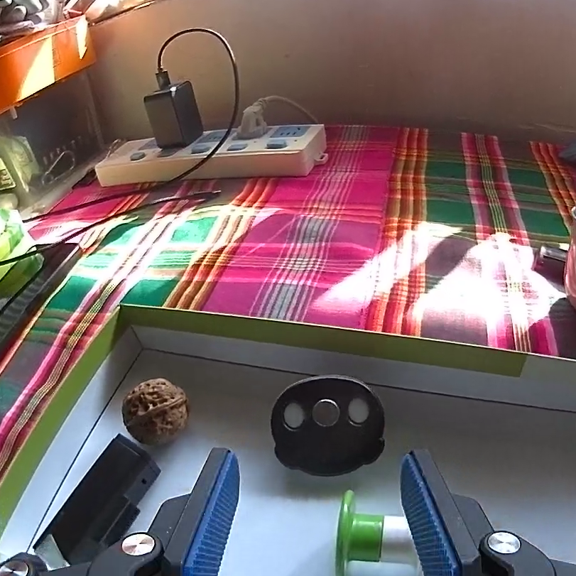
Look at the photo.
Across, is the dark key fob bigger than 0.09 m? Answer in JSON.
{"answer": false}

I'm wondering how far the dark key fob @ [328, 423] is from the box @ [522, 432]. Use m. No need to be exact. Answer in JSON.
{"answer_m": 0.09}

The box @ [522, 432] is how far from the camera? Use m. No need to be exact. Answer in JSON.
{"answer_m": 0.18}

